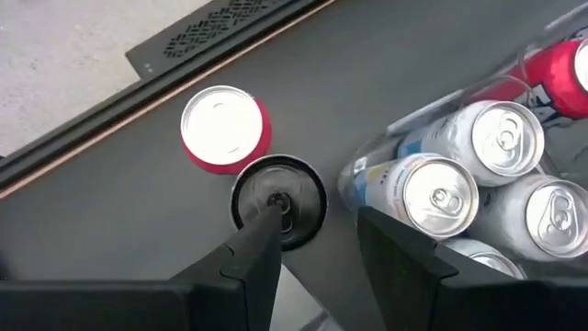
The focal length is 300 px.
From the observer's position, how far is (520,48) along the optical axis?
359 millimetres

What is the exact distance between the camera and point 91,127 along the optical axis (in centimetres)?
30.4

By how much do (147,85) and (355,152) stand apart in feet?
0.765

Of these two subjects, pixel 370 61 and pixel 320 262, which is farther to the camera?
pixel 370 61

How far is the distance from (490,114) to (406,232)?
0.180 m

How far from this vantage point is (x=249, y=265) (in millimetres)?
63

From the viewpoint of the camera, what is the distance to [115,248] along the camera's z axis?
0.308 meters

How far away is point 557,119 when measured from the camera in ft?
0.815

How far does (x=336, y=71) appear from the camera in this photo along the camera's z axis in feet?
1.136

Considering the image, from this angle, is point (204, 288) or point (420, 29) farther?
point (420, 29)

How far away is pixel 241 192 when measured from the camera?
0.167m

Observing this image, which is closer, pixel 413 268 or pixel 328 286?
pixel 413 268

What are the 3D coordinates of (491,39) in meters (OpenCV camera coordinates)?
(0.238, -0.157, 0.359)

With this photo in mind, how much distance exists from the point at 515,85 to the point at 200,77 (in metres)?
0.304

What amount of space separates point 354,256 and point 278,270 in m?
0.244

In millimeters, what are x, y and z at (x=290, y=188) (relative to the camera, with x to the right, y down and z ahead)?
(-3, 12, 168)

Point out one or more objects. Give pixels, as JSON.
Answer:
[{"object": "dark grey can", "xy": [278, 201]}]

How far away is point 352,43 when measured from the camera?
0.351m
